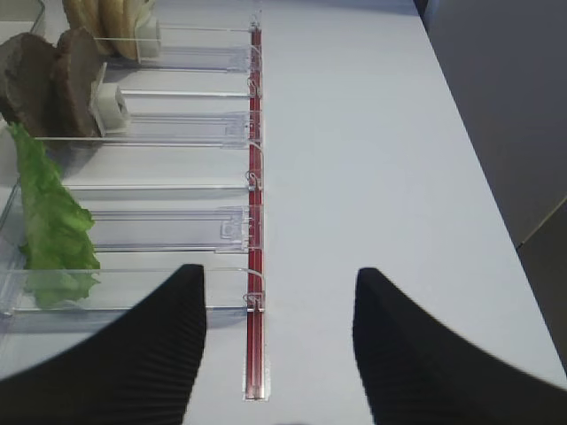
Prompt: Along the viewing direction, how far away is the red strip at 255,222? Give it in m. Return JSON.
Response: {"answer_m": 0.340}

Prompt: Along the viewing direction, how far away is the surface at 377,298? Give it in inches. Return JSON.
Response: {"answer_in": 3.9}

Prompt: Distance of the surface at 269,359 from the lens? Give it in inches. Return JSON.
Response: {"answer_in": 11.0}

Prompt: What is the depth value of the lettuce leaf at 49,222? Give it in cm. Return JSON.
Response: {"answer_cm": 25.3}

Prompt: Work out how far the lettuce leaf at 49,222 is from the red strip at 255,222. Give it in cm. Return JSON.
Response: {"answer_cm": 14.3}

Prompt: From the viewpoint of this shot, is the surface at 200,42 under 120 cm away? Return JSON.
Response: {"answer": true}

